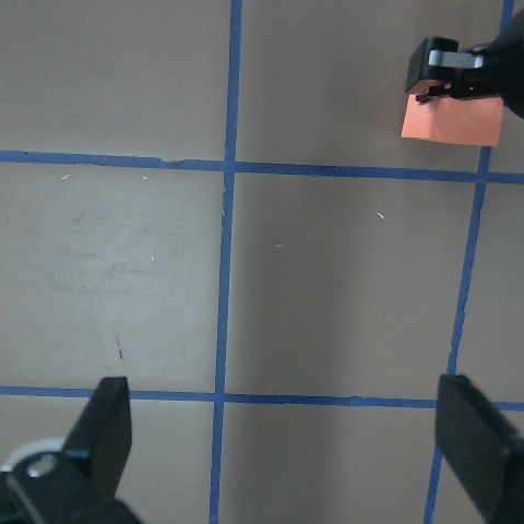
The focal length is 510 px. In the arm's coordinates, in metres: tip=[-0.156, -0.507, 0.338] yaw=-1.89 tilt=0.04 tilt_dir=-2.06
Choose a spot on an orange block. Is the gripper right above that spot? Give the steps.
Orange block: pixel (468, 122)
Going straight down, the gripper lands at: (252, 225)
Gap right in the picture ~ 0.175 m
Gap up in the picture ~ 0.091 m
Picture right, in the arm's axes = (cos(yaw), sin(yaw)) = (cos(-1.89), sin(-1.89)) = (-0.314, -0.949)
Picture up, in the arm's axes = (-sin(yaw), cos(yaw)) = (0.949, -0.314)
Move = gap right * picture right + gap up * picture up = 0.175 * (-0.314, -0.949) + 0.091 * (0.949, -0.314) = (0.031, -0.195) m
New position = tip + move = (-0.156, -0.507) + (0.031, -0.195) = (-0.125, -0.702) m
Length of the move = sqrt(0.031**2 + (-0.195)**2) = 0.197 m
Lined up (within 0.02 m)? 0.197 >= 0.02, so no
